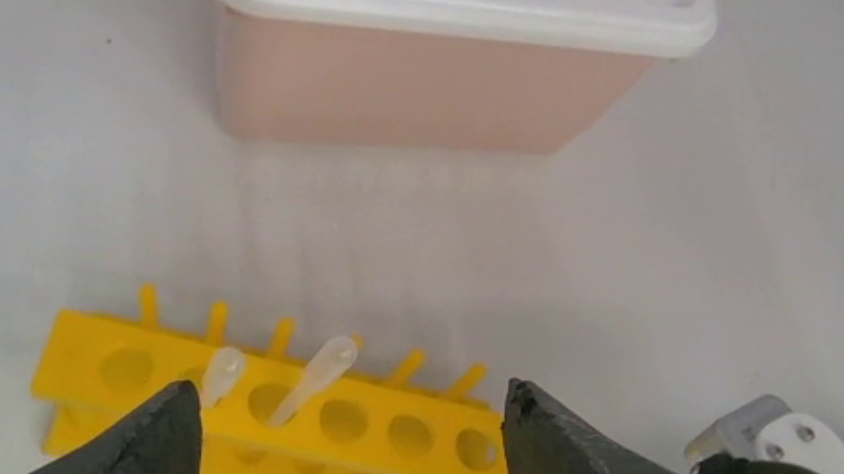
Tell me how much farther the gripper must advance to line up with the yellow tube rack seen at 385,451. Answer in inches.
3.4in in the pointing direction.

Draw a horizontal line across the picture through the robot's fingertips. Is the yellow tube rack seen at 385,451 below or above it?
The yellow tube rack seen at 385,451 appears below the robot's fingertips in the picture.

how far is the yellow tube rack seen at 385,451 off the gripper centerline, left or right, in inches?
Maybe 0.5in right.

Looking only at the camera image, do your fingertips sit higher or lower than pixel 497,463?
In the camera image, the fingertips appear higher than pixel 497,463.

